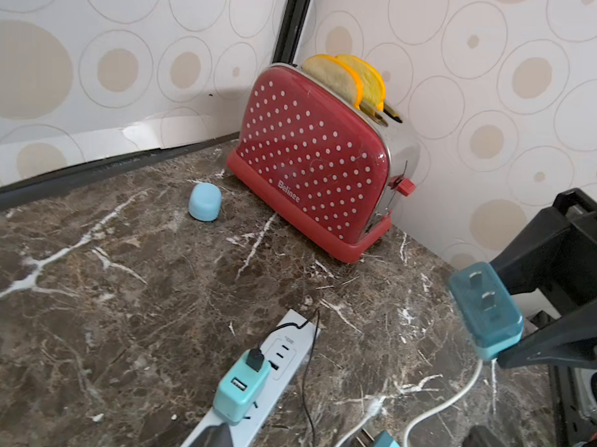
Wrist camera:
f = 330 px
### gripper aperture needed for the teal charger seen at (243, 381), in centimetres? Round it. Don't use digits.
three centimetres

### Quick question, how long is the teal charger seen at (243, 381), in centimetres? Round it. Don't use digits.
six centimetres

